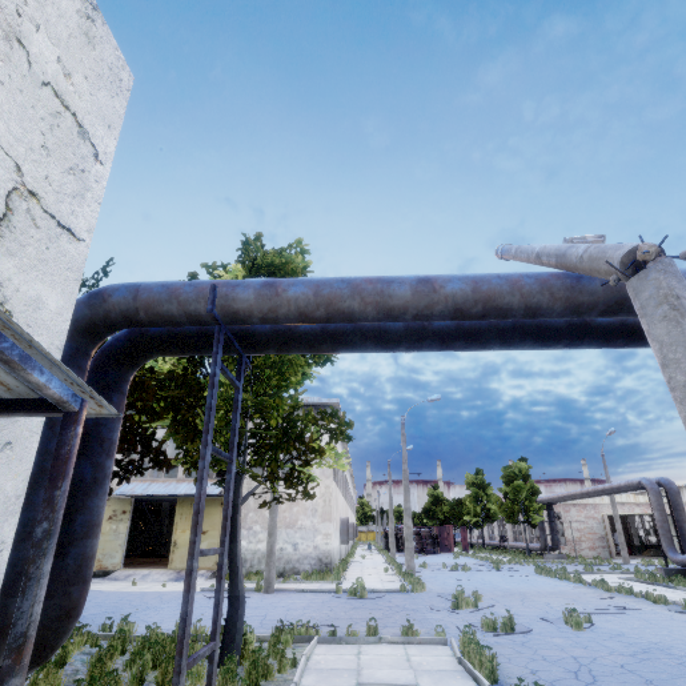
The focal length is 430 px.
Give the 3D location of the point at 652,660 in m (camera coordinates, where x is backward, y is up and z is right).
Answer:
(-8.24, -6.39, 6.21)

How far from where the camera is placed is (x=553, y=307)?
5.05 m

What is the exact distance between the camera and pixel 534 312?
16.7ft

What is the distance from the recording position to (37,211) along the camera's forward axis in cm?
400

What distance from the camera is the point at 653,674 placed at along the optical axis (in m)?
7.39

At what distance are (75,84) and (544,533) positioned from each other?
44.2 m

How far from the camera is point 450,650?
29.2ft

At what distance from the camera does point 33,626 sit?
1.74 meters

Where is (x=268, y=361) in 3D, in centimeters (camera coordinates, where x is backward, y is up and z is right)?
(-850, -40, -149)

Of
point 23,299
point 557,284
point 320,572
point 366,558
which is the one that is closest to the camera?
point 23,299

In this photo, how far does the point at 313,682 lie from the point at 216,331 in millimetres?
6294

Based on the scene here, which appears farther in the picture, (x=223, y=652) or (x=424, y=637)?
(x=424, y=637)

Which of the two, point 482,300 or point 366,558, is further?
point 366,558

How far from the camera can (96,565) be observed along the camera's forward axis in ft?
74.7

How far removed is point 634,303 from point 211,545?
84.1 feet

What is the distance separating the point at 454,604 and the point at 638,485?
56.9 feet

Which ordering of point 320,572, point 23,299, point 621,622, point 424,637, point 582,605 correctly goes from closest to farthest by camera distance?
point 23,299, point 424,637, point 621,622, point 582,605, point 320,572

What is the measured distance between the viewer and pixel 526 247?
6.33 metres

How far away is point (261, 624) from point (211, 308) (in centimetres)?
1058

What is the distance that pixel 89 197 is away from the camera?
4779 mm

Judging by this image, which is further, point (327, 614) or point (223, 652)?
point (327, 614)

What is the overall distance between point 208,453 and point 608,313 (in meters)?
4.94

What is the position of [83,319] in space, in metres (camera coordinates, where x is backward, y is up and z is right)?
(-5.17, 0.27, -3.13)
